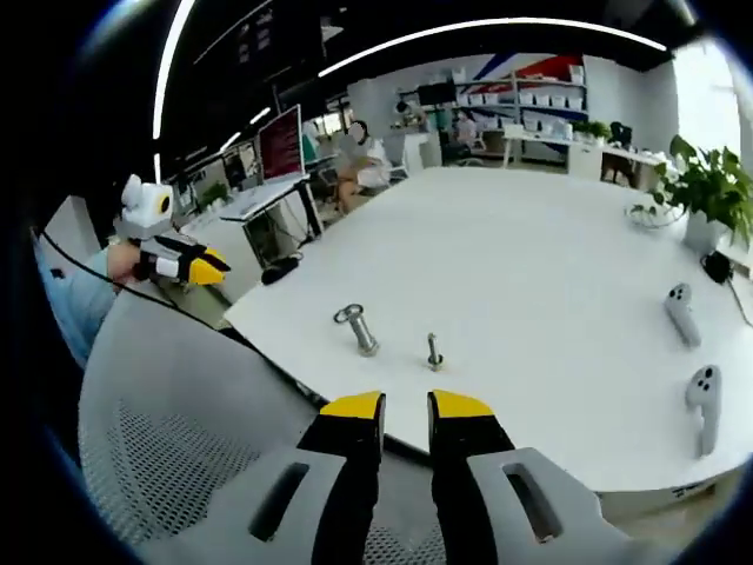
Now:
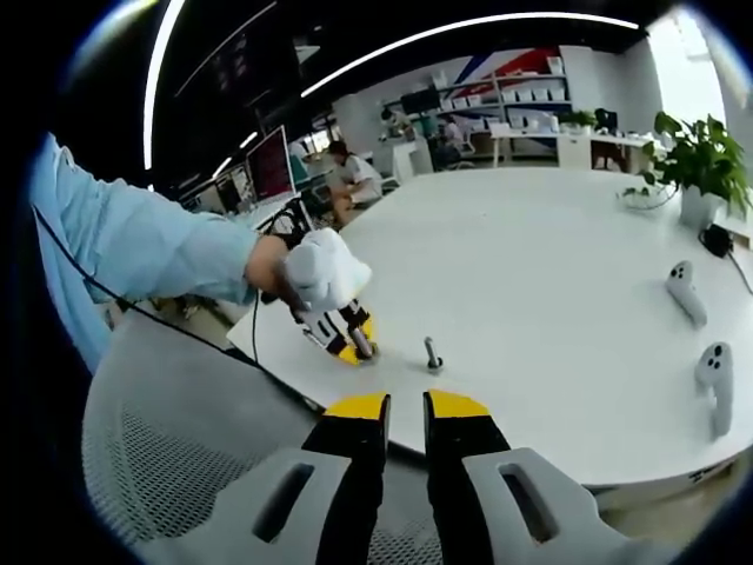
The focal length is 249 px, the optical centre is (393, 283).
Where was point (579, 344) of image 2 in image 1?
[575, 356]
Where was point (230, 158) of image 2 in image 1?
[239, 132]
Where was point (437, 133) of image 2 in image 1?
[449, 127]
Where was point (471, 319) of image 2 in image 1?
[472, 320]
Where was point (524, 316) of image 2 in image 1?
[524, 322]
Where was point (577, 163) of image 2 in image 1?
[586, 172]
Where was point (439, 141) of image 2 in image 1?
[451, 136]
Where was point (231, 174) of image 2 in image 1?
[238, 149]
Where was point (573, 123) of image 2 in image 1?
[587, 132]
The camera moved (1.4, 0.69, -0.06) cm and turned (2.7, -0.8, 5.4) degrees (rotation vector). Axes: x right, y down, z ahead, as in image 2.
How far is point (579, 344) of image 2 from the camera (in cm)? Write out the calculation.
Same point in image 1: (575, 356)
Lens distortion: too large to triangulate
Depth by eye: about 25.5 cm
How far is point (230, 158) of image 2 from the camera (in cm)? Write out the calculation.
Same point in image 1: (239, 132)
Lens distortion: too large to triangulate
Depth by eye: about 455.6 cm
